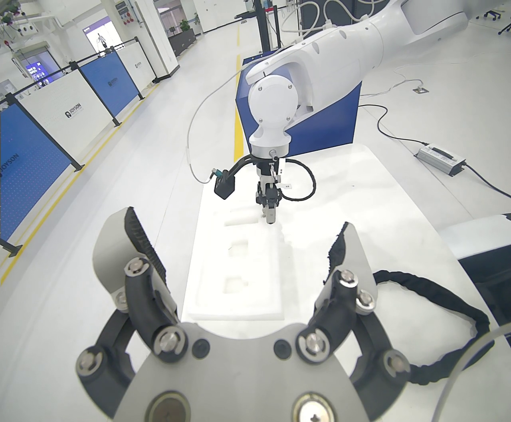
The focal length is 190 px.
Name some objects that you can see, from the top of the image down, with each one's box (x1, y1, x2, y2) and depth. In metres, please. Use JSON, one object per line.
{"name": "wall display screen", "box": [83, 16, 122, 52], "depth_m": 4.050}
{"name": "green potted plant", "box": [180, 19, 191, 32], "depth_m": 5.666}
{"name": "white barrier panel", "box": [117, 42, 156, 92], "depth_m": 4.417}
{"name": "blue barrier panel", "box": [81, 52, 138, 116], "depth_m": 3.578}
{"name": "blue barrier panel", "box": [236, 52, 361, 156], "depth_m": 0.687}
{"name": "white barrier panel", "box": [20, 71, 112, 157], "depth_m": 2.756}
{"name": "silver power adapter", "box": [415, 144, 466, 176], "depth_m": 1.137}
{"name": "white foam tray", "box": [185, 189, 283, 320], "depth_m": 0.426}

